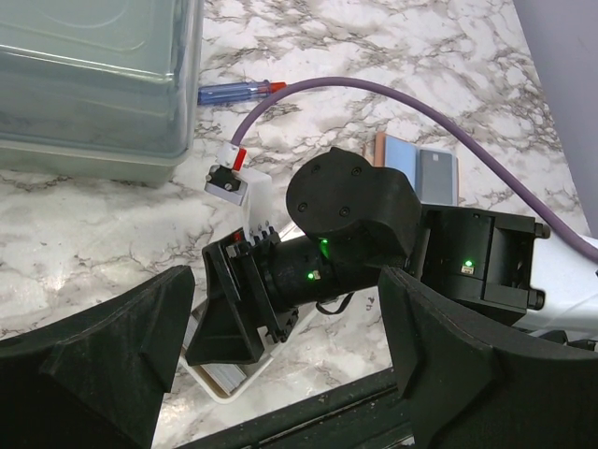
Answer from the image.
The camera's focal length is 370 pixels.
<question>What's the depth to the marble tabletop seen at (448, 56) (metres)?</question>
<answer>Around 0.659 metres.</answer>
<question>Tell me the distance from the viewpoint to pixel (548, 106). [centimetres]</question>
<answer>74.0 centimetres or so.</answer>
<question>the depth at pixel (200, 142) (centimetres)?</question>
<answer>About 46.1 centimetres from the camera.</answer>
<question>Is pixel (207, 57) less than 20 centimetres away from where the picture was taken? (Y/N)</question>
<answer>N</answer>
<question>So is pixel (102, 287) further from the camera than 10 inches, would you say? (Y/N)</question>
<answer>Y</answer>
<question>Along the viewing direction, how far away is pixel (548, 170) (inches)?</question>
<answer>Roughly 27.4 inches.</answer>
